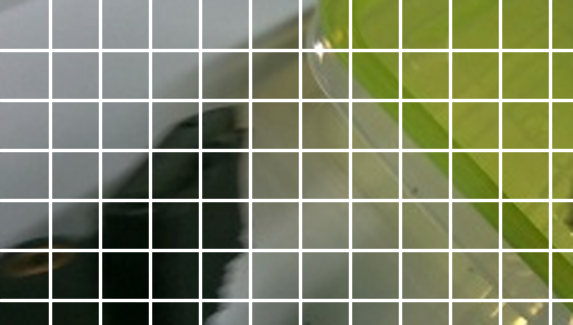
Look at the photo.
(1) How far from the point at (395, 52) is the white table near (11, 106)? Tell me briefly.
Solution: Around 101 mm.
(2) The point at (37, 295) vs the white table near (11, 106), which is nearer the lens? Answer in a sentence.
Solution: I'd say the point at (37, 295).
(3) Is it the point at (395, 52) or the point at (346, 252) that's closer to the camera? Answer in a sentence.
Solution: I'd say the point at (346, 252).
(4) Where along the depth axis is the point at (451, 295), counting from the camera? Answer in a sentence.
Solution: That's 138 mm.
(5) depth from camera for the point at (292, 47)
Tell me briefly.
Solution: Roughly 160 mm from the viewpoint.
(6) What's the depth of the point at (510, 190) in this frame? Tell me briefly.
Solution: Roughly 153 mm.
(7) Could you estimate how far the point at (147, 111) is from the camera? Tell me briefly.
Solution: Around 142 mm.
